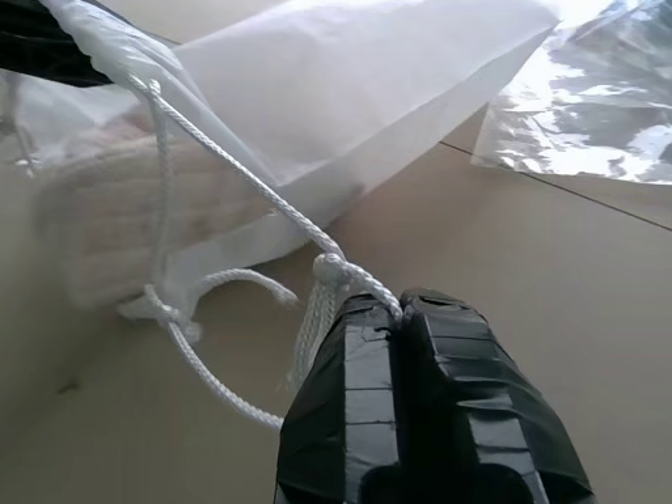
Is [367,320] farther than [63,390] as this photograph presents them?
No

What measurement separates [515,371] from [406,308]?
0.82 inches

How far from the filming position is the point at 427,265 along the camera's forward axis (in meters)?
0.213

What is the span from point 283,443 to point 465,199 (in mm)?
193

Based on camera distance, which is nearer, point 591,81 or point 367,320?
point 367,320

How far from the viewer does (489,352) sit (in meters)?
0.068

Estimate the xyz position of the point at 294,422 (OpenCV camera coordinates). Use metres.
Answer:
(-0.005, 0.022, 0.066)

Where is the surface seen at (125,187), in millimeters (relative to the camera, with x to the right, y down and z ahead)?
(-74, -23, 181)

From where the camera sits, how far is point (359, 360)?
0.225 feet

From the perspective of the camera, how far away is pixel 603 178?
239 millimetres

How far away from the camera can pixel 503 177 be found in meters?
0.247

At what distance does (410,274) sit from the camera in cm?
21.0

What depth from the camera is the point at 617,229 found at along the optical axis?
21.8 cm

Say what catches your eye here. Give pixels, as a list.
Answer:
- white cord [278,199]
- beige towel [122,225]

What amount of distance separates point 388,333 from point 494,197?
0.590 ft

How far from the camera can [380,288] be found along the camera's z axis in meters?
0.092
